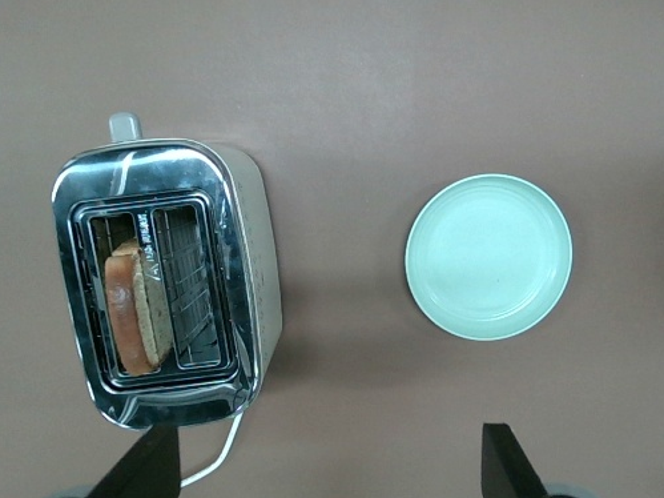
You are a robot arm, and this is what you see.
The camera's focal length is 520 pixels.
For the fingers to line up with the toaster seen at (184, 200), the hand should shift fourteen centimetres to the left.
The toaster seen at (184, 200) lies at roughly forty-two centimetres from the camera.
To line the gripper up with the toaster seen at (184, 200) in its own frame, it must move seven centimetres up.
